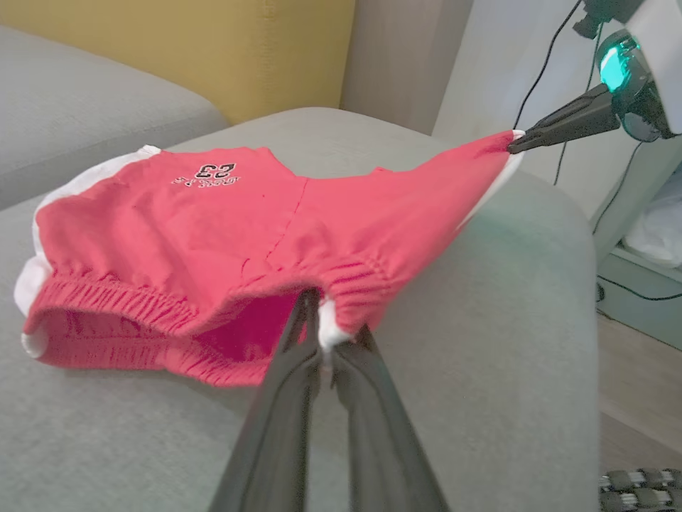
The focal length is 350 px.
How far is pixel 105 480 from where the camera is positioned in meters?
0.13

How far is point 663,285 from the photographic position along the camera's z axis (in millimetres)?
781

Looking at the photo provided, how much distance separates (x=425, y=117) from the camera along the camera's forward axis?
96.1cm

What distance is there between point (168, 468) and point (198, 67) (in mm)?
734

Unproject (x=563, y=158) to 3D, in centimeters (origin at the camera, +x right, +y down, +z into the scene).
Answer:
(59.3, -26.1, 95.1)

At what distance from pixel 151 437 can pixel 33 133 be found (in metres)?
0.48

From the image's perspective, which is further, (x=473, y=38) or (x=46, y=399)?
(x=473, y=38)

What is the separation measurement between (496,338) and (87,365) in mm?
255

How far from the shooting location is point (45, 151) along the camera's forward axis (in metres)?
0.42

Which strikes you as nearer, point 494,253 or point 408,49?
point 494,253

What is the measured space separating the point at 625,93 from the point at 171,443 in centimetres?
35.8

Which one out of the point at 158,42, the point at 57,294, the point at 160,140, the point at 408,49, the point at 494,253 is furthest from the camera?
the point at 408,49

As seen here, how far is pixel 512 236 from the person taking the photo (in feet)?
1.20

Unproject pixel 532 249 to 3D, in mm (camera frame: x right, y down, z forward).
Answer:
(194, -6, 358)

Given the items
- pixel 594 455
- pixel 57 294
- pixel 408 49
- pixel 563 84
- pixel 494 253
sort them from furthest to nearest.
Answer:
pixel 563 84
pixel 408 49
pixel 494 253
pixel 594 455
pixel 57 294

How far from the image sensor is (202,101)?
64.6 centimetres

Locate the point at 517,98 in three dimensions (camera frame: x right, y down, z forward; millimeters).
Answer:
(467, -416, 944)

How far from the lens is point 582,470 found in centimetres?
19.7

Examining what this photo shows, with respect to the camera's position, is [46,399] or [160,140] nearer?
[46,399]

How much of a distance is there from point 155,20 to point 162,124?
300 mm

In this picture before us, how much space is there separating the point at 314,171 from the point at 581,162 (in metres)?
0.88

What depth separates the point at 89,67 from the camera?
622 millimetres

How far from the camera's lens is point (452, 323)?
0.815 feet
